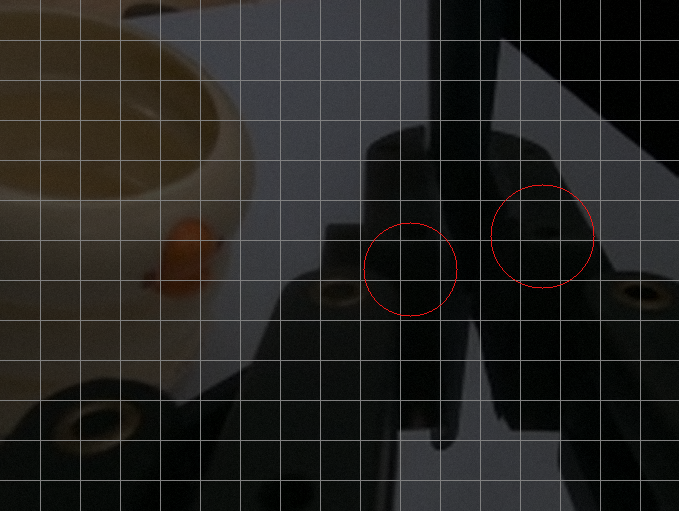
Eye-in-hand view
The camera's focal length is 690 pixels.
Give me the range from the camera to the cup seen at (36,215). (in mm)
161
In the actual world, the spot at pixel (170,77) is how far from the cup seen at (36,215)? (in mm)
80
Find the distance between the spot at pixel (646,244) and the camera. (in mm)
420
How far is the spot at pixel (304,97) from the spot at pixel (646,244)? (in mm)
229
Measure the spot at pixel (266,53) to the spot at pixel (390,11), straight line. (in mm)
139
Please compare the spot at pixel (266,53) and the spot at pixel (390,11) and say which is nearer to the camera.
spot at pixel (266,53)
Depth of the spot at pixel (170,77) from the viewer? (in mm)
224
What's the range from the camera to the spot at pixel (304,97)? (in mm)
403
